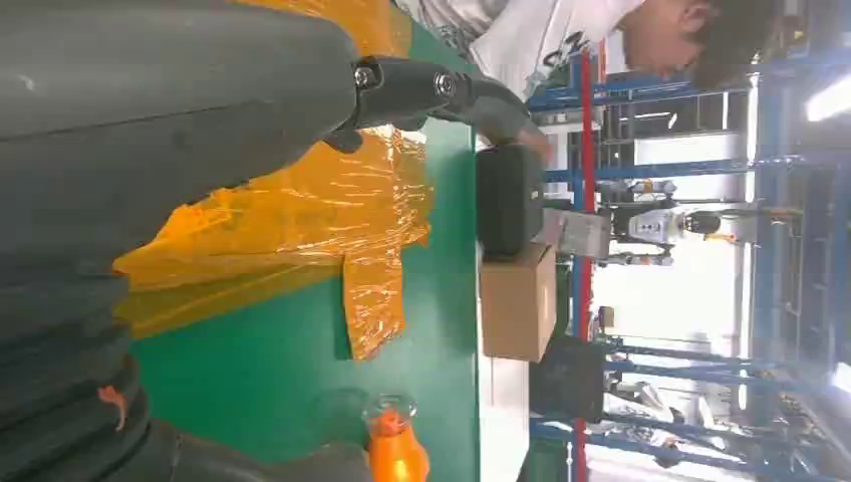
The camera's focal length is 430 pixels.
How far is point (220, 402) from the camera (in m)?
0.31
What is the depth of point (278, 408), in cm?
36.6
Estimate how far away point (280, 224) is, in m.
0.36
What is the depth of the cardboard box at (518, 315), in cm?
88.5
